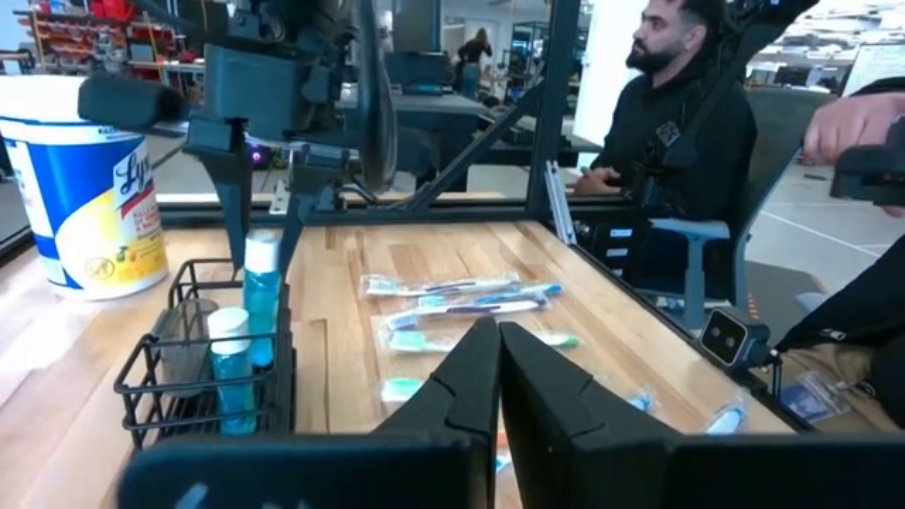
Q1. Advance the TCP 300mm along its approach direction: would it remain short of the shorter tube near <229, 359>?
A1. No.

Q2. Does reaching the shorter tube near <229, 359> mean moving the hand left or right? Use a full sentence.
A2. Relative to the end effector, the shorter tube near <229, 359> falls on the left.

